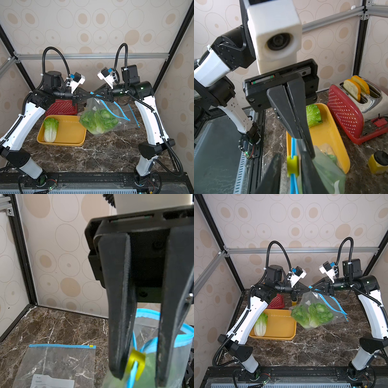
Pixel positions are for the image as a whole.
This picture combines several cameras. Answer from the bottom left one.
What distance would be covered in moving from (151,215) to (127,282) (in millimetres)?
48

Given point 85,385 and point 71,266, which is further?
point 71,266

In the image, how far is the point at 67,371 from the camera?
56.3 cm

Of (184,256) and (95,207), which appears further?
(95,207)

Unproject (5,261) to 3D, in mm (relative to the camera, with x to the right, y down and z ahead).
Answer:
(-370, -110, 696)

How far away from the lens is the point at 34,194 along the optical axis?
0.64 metres

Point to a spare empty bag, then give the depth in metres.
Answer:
(51, 387), 0.508 metres

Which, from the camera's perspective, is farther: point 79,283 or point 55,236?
point 79,283

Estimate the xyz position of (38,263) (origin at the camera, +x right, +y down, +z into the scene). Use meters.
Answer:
(-0.272, -0.118, 0.790)

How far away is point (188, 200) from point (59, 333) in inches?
26.59

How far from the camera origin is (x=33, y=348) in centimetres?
63.3

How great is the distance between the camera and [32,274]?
83.0 cm

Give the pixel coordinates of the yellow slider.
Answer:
(137, 364)

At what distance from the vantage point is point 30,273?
0.81 meters

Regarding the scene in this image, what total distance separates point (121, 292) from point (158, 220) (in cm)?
5.0

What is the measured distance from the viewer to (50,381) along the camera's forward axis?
52.1 centimetres

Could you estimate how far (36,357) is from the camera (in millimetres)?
595

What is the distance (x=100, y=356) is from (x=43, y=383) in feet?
0.71

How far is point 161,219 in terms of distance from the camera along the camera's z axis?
0.343 feet
